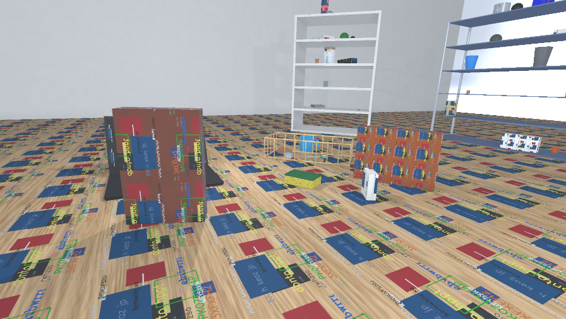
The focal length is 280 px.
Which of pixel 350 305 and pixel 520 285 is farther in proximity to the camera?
pixel 520 285

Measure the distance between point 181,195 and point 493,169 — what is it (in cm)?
133.8

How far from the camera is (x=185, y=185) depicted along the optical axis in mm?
672

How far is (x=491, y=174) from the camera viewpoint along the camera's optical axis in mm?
1182

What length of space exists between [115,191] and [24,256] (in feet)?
1.05

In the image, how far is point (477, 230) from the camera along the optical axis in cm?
69.9

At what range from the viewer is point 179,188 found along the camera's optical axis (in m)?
0.67

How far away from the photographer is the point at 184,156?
2.148 ft

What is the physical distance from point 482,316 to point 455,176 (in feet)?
2.71

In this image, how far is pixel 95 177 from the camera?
3.312 feet

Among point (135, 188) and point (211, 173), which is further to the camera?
point (211, 173)

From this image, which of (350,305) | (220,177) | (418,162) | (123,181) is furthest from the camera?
(220,177)

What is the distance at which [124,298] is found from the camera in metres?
0.45

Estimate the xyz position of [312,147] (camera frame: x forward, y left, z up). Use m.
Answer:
(1.455, -0.154, 0.064)

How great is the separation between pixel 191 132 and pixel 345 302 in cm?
47.0

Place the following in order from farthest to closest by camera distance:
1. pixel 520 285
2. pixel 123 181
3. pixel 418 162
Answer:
pixel 418 162
pixel 123 181
pixel 520 285

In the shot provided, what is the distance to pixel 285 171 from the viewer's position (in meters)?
1.14

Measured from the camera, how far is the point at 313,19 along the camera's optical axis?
2.06 m

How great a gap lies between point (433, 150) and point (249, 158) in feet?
2.55

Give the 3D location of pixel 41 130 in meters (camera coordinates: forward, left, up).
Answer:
(1.930, 1.677, 0.199)

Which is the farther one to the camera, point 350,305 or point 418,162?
point 418,162

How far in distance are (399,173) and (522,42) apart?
147.2 centimetres

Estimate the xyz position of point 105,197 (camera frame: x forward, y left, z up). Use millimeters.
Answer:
(811, 517, -110)
